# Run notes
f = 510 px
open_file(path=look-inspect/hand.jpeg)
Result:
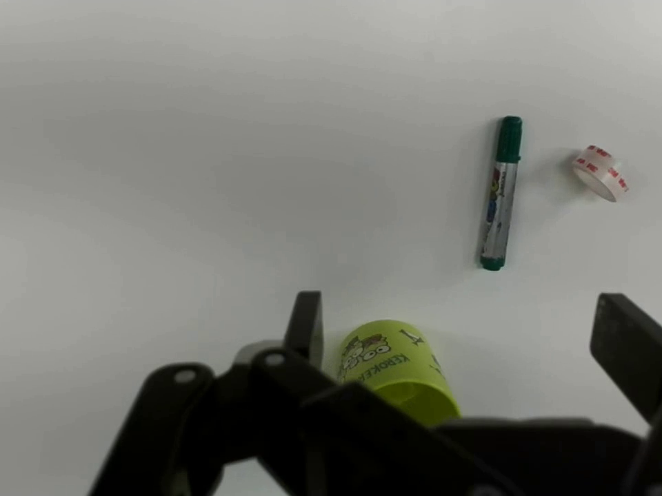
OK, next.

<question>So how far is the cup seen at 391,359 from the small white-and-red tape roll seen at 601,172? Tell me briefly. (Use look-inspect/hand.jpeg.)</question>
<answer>I'd say 20 cm.</answer>
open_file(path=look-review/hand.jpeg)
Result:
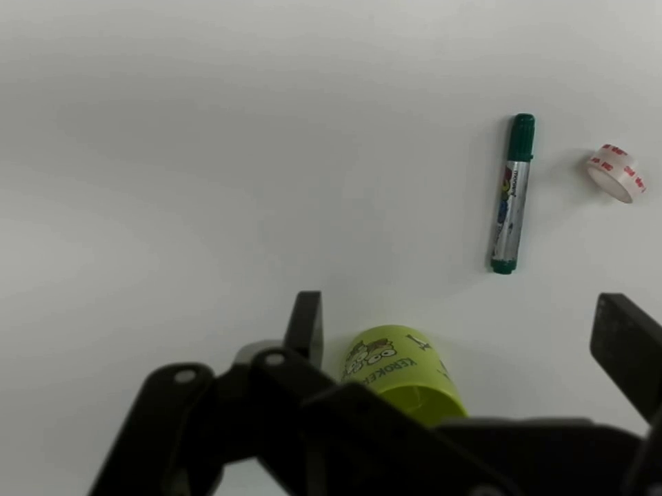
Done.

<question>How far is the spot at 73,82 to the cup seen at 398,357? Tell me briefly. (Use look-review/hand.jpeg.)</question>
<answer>Close to 29 cm.</answer>
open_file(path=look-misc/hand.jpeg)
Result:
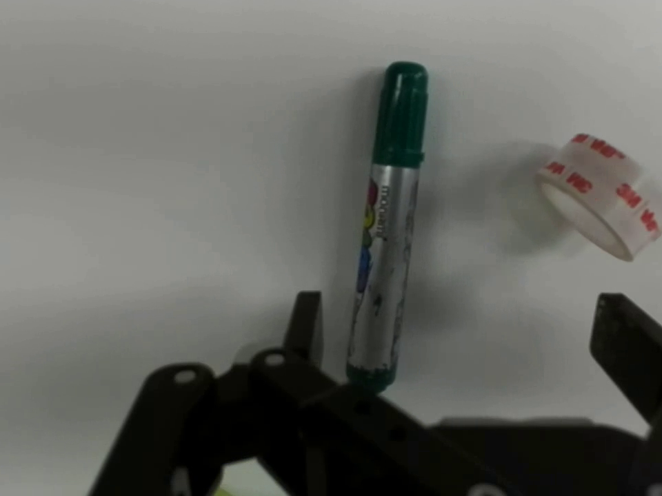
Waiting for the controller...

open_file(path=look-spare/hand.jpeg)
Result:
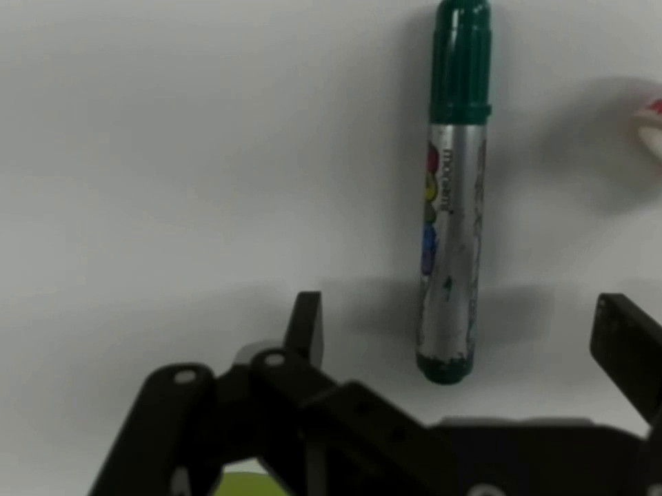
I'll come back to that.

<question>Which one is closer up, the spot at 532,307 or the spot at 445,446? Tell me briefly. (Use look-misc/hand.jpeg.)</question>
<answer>That would be the spot at 445,446.</answer>
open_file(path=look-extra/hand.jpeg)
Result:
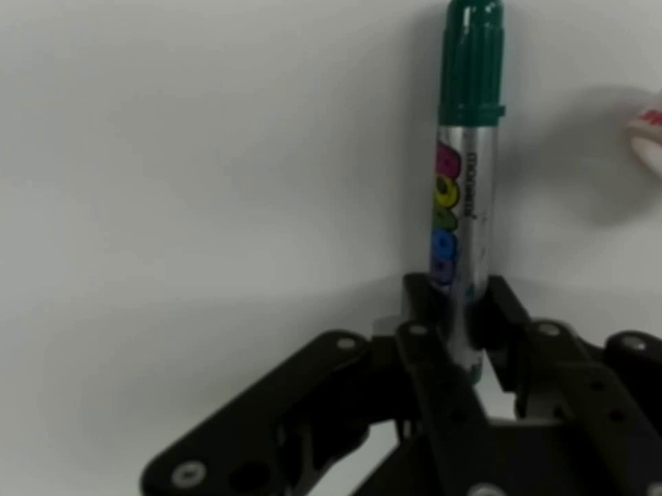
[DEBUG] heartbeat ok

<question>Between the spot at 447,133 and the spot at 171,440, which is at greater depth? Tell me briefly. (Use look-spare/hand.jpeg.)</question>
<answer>It would be the spot at 447,133.</answer>
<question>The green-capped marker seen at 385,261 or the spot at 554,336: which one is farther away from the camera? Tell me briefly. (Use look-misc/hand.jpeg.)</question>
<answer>The spot at 554,336 is more distant.</answer>
